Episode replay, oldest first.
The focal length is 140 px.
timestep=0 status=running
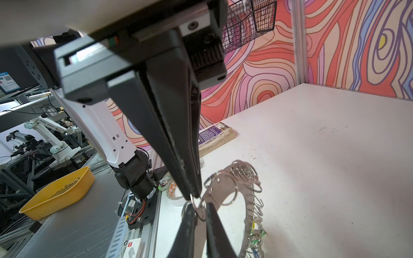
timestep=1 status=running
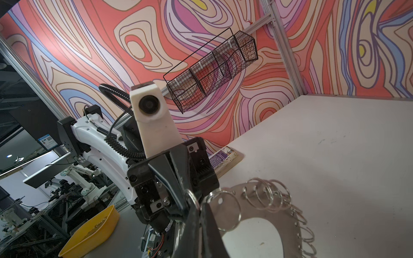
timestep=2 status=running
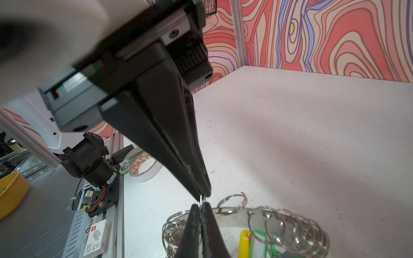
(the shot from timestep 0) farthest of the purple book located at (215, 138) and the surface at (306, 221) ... the purple book located at (215, 138)
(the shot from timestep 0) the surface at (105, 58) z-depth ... 84 millimetres
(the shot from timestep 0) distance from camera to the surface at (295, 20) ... 604 millimetres
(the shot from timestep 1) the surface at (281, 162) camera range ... 440 millimetres
